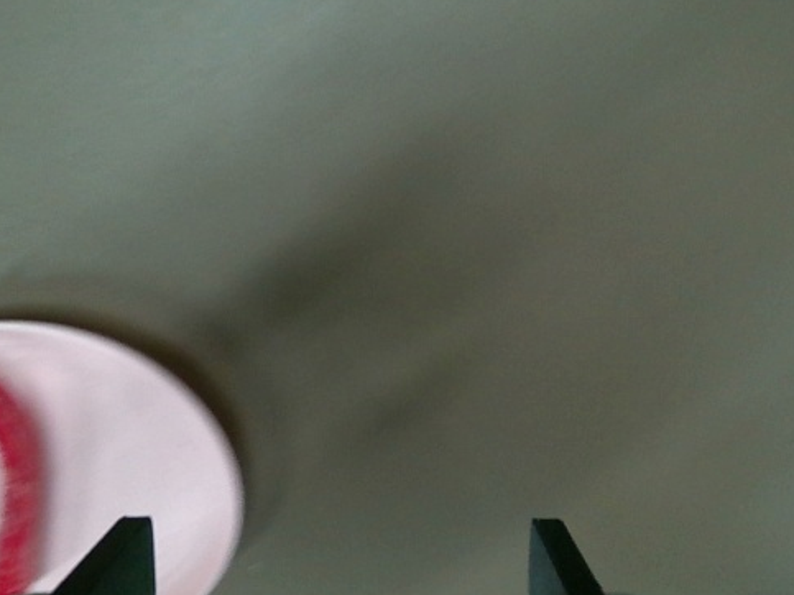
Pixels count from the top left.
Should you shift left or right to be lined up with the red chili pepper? left
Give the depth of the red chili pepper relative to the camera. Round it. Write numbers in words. thirty-two centimetres
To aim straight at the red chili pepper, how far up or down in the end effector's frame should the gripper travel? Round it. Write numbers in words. nine centimetres down
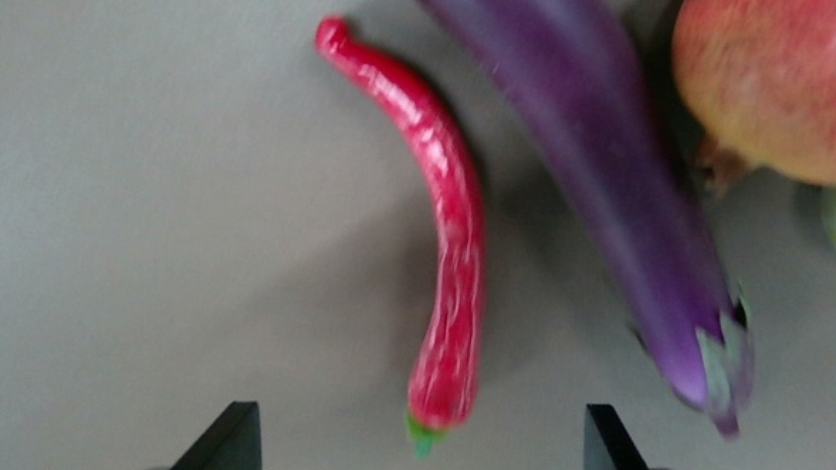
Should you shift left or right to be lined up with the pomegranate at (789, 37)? right
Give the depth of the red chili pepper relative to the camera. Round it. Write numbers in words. twenty-one centimetres
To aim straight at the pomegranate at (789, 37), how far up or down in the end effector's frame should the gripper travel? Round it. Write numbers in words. eleven centimetres up
